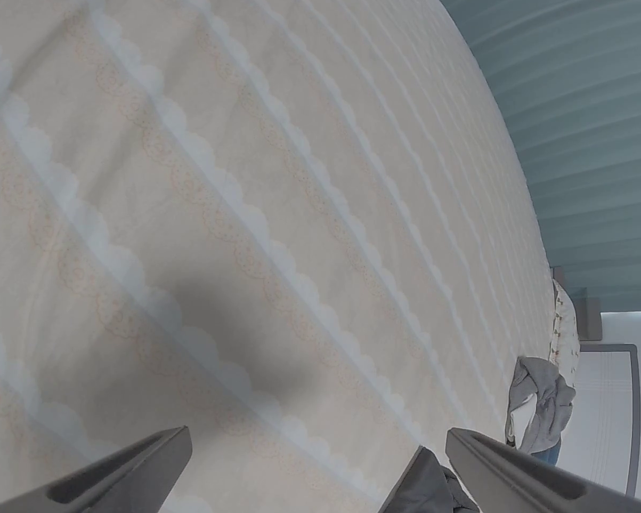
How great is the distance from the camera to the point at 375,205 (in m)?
0.26

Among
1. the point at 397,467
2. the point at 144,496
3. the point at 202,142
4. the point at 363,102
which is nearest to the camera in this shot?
the point at 144,496

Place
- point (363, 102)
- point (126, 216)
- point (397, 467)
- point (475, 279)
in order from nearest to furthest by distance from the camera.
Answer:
point (126, 216)
point (397, 467)
point (363, 102)
point (475, 279)

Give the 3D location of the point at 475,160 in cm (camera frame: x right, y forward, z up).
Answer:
(30.3, 50.1, 19.8)

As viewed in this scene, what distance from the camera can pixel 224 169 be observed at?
16.8cm

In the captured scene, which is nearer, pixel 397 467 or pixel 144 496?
pixel 144 496

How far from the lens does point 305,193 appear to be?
0.678 feet

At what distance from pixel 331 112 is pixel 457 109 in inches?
16.13

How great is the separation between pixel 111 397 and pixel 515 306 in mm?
722

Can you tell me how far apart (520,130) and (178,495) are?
167.7 cm

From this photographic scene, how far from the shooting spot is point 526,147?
1.18 meters

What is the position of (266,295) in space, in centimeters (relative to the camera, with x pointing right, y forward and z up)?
(-3.4, 17.1, -2.4)

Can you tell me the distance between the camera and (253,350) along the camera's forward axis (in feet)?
0.52

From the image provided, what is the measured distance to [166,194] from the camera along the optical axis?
14.3 cm

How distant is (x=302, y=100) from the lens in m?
0.22

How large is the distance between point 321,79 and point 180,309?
23.4 centimetres

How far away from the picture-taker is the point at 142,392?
11.3 centimetres

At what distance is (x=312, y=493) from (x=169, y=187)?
0.23 m

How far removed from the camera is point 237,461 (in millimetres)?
134

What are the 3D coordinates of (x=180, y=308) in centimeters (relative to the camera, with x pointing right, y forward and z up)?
(-7.5, 13.7, -2.6)

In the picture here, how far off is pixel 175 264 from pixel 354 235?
0.468ft

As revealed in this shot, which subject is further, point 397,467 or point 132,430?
point 397,467

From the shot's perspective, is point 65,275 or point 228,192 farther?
point 228,192
